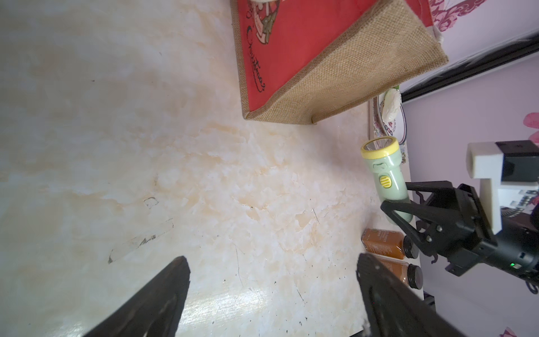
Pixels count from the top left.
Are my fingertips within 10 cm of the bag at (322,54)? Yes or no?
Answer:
no
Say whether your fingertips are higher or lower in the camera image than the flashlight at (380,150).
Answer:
lower
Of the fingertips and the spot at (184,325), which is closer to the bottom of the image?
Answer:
the spot at (184,325)
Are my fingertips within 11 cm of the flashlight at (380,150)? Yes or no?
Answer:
no
